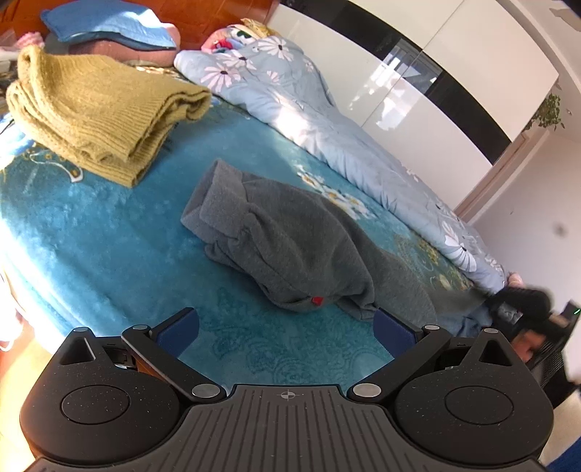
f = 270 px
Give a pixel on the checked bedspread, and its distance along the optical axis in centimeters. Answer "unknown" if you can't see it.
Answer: unknown
Is the spot at pixel (447, 281) in front of the spot at pixel (322, 123), as seen from the camera?
Answer: Yes.
How much distance separates the camera from the spot at pixel (84, 88)?
Answer: 22.7 cm.
Does this frame include the bed?
Answer: Yes.
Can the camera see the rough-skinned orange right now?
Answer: No.
